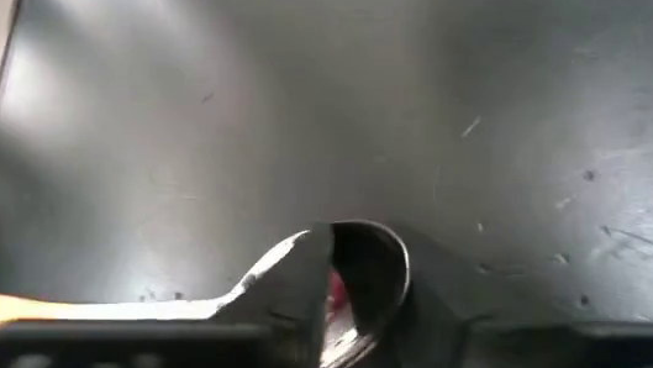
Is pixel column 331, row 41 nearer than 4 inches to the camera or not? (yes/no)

No

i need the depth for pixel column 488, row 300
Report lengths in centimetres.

That's 6.7 centimetres.

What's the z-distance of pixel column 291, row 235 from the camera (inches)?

4.9 inches from the camera.

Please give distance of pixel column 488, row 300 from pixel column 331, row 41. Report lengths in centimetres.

Roughly 10.2 centimetres in a straight line.

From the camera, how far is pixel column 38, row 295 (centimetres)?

Depth: 17.5 centimetres.

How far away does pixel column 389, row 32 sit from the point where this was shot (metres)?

0.128 metres.

